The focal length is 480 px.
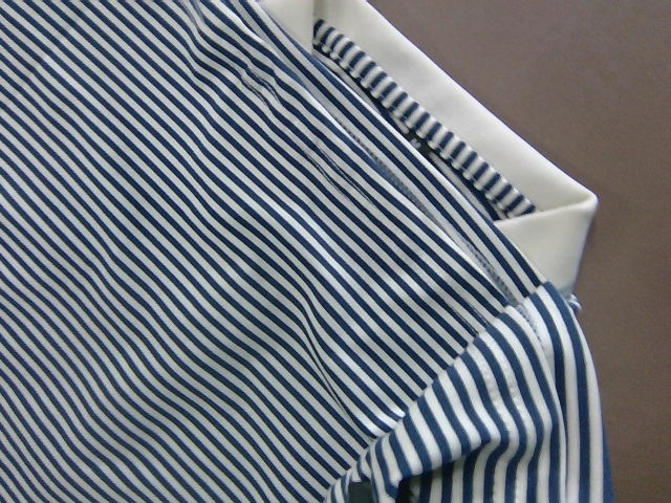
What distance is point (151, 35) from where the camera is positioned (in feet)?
0.786

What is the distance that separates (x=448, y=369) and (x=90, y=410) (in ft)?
0.587

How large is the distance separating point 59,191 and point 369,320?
0.168 meters

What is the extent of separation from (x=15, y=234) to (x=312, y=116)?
0.165m

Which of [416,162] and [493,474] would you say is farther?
[416,162]

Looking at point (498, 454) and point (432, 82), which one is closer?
point (498, 454)

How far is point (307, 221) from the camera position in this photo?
8.80 inches

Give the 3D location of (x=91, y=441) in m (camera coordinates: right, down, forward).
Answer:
(-0.124, 0.097, 0.244)

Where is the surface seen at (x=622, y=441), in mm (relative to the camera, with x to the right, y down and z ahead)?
(121, 82, 205)

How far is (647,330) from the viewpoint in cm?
20.7

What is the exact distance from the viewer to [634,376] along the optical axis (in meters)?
0.207

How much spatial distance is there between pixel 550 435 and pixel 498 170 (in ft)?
0.358

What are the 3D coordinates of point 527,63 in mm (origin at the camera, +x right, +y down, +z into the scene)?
(86, -84, 218)

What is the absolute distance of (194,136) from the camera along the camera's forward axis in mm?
235

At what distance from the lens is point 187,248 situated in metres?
0.236

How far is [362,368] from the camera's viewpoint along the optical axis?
8.34 inches

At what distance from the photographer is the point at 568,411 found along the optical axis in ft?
0.594

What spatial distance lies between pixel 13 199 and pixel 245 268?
0.129 meters

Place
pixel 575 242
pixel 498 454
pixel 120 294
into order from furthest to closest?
pixel 120 294 → pixel 575 242 → pixel 498 454

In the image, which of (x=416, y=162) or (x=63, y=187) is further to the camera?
(x=63, y=187)

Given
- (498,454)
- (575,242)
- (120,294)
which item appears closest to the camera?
(498,454)

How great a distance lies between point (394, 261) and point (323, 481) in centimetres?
10.4

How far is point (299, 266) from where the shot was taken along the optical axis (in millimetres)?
221
